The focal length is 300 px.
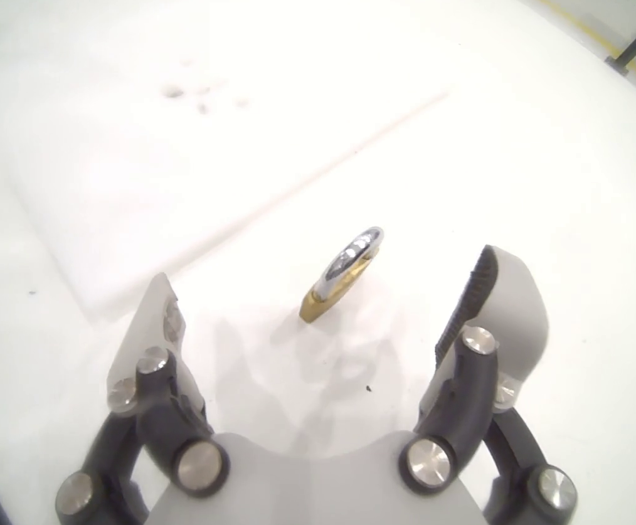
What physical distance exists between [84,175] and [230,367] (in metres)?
0.14

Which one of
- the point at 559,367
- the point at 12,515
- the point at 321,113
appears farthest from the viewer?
the point at 321,113

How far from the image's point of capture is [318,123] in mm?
211

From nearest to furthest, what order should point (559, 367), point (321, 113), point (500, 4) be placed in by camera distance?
point (559, 367), point (321, 113), point (500, 4)

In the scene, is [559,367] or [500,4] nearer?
[559,367]

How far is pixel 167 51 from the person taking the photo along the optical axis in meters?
0.22

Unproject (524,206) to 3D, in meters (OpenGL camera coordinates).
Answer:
(0.147, 0.040, -0.209)

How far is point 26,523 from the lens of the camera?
0.12m

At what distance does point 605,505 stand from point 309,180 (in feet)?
0.81

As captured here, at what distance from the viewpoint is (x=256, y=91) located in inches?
8.47

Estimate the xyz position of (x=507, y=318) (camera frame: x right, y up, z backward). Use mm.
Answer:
(49, -15, -76)

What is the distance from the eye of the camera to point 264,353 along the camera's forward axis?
152 millimetres

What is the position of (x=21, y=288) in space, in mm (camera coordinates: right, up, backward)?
(-154, -13, -150)

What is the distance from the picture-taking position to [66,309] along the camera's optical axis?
149 mm

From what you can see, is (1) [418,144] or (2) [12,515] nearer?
(2) [12,515]

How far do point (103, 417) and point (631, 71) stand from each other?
2288 millimetres

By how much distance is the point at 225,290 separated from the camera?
161 millimetres

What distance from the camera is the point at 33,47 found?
209 millimetres

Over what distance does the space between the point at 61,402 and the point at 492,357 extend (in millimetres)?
178

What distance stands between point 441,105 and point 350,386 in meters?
0.22

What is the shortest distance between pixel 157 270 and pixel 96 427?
77 mm

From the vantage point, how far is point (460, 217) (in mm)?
197

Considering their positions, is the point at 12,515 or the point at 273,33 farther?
the point at 273,33
